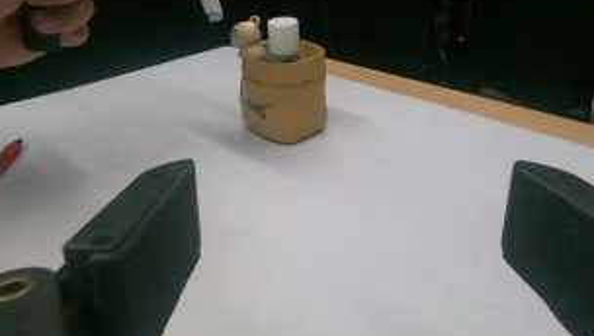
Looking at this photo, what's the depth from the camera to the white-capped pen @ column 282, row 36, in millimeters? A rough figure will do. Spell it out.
Three hundred forty-nine millimetres
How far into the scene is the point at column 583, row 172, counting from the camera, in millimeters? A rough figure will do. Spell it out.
Three hundred twenty-seven millimetres
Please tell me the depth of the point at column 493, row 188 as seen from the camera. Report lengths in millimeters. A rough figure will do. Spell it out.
Three hundred fifteen millimetres
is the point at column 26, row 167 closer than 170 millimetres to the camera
No
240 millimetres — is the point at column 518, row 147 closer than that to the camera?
No
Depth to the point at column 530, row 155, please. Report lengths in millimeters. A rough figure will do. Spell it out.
Three hundred fifty-five millimetres
